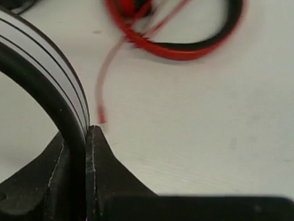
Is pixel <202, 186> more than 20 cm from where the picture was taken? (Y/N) Y.
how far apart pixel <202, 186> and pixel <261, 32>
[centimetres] Around 22 cm, point to point.
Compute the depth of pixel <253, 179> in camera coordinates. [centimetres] Looks like 43 cm.
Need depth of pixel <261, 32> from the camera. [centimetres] Maybe 48 cm.
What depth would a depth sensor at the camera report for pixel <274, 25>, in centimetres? Its depth is about 48 cm.
